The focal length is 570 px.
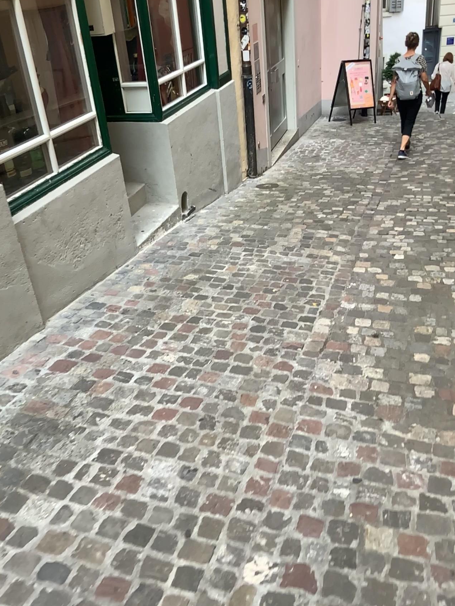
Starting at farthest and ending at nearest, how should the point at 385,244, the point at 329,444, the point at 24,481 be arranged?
the point at 385,244 > the point at 329,444 > the point at 24,481

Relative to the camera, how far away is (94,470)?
2.16 m

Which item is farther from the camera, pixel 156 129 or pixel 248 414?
pixel 156 129

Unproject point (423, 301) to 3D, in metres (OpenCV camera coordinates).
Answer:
(1.16, -0.01, 3.39)

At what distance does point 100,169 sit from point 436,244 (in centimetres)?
249

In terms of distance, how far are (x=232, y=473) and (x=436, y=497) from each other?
718mm

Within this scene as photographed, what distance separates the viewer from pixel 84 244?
3.59 m

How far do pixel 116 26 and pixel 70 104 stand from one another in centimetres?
120

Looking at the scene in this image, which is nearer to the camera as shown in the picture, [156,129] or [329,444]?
[329,444]

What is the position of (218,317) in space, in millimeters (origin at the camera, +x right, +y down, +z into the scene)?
(-49, 83, 3290)

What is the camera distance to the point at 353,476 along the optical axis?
210 centimetres

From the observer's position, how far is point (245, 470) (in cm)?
215

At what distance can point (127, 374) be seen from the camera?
109 inches

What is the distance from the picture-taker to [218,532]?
1.89 metres

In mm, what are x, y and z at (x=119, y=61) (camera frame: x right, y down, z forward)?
(-864, -1924, 4507)

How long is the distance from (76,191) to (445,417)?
2409 mm

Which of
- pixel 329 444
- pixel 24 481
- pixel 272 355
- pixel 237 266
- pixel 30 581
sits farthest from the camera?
pixel 237 266

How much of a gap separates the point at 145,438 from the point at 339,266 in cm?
211

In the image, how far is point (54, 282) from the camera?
3.29m

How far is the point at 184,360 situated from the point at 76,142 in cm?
175

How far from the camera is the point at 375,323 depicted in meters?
3.18

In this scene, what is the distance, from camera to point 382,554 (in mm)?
1784
